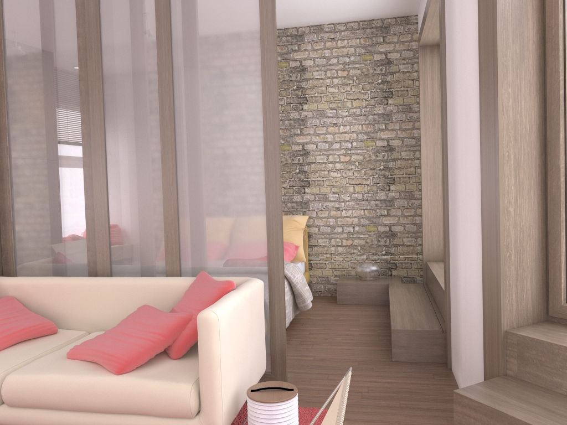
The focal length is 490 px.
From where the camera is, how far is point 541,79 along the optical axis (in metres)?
2.75

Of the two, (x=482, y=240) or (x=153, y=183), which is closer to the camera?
(x=482, y=240)

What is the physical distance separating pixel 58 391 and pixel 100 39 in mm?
2296

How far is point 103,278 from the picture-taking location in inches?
123

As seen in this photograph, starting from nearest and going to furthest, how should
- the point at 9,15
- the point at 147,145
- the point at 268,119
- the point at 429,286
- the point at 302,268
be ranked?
the point at 268,119 → the point at 147,145 → the point at 9,15 → the point at 429,286 → the point at 302,268

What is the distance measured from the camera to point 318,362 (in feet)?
11.9

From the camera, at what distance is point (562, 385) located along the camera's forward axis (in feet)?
7.79

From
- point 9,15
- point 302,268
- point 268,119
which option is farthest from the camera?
point 302,268

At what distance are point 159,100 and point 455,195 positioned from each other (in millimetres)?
1993

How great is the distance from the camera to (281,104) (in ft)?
19.5

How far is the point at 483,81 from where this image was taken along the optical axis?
2654 millimetres

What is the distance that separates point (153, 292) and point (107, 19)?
1878mm

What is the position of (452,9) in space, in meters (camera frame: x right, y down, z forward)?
(1.02, -1.23, 2.97)

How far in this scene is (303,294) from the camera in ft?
14.8

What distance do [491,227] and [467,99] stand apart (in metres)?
0.74

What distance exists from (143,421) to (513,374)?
190 cm

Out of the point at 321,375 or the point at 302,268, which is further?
the point at 302,268

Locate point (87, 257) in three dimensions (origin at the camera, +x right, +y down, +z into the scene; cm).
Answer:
(-140, 32, 350)

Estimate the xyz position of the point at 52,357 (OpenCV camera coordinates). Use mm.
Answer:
(-1214, 760, 2578)

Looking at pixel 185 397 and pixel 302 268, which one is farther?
pixel 302 268

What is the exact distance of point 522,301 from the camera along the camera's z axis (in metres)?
2.71

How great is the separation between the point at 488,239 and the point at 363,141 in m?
3.25

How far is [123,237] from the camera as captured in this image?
11.1ft
